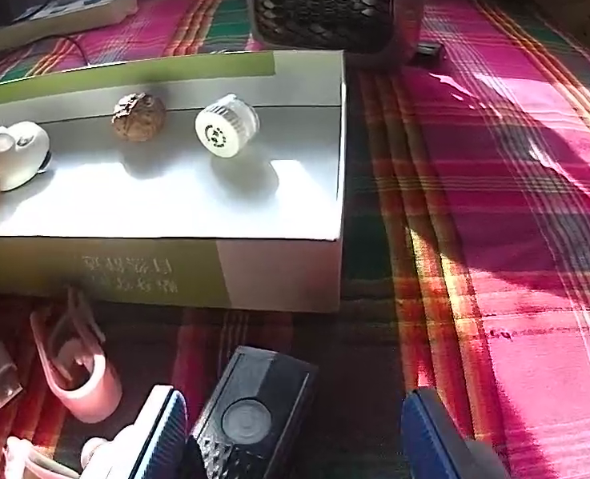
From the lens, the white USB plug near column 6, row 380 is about 145 mm away.
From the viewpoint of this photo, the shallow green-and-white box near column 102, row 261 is 158 mm away.
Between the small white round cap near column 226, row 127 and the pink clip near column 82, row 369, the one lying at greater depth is the small white round cap.
